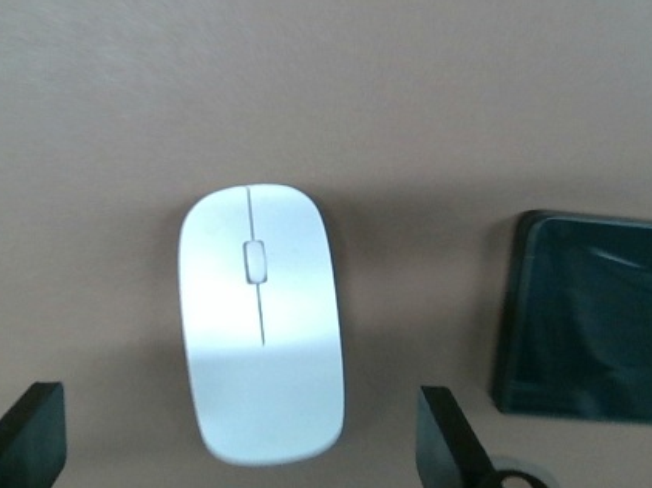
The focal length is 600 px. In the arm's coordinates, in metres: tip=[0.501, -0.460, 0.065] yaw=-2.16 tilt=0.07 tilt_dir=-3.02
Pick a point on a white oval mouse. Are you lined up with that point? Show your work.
White oval mouse: pixel (261, 326)
Going straight down, the gripper lands at: (244, 336)
Offset right in the picture ≈ 0.006 m
Offset up in the picture ≈ 0.004 m
Picture right, in the arm's axes = (cos(yaw), sin(yaw)) = (cos(-2.16), sin(-2.16)) = (-0.556, -0.831)
Picture up, in the arm's axes = (-sin(yaw), cos(yaw)) = (0.831, -0.556)
Move = offset right * picture right + offset up * picture up = 0.006 * (-0.556, -0.831) + 0.004 * (0.831, -0.556) = (0.000, -0.007) m
Target = tip + move = (0.501, -0.460) + (0.000, -0.007) = (0.501, -0.467) m
Distance to move = sqrt(0.000^2 + (-0.007)^2) = 0.007 m
Lined up (within 0.02 m)? 0.007 < 0.02, so yes
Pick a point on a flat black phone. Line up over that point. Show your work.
Flat black phone: pixel (595, 320)
Going straight down, the gripper lands at: (244, 336)
Offset right in the picture ≈ 0.127 m
Offset up in the picture ≈ -0.001 m
Picture right, in the arm's axes = (cos(yaw), sin(yaw)) = (cos(-2.16), sin(-2.16)) = (-0.556, -0.831)
Picture up, in the arm's axes = (-sin(yaw), cos(yaw)) = (0.831, -0.556)
Move = offset right * picture right + offset up * picture up = 0.127 * (-0.556, -0.831) + (-0.001) * (0.831, -0.556) = (-0.071, -0.105) m
Target = tip + move = (0.501, -0.460) + (-0.071, -0.105) = (0.430, -0.565) m
Distance to move = sqrt((-0.071)^2 + (-0.105)^2) = 0.127 m
Lined up to begin with (within 0.02 m)? 0.127 >= 0.02, so no
